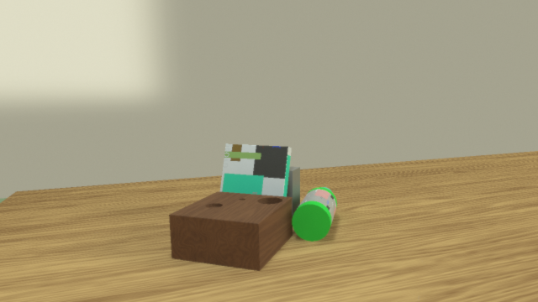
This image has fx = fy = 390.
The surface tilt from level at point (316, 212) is 90°.
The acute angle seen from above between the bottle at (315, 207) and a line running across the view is 75°.
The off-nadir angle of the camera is 82°.
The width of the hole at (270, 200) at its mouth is 32 mm.
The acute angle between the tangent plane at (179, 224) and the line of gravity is 0°.
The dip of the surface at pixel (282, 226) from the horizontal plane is 90°.
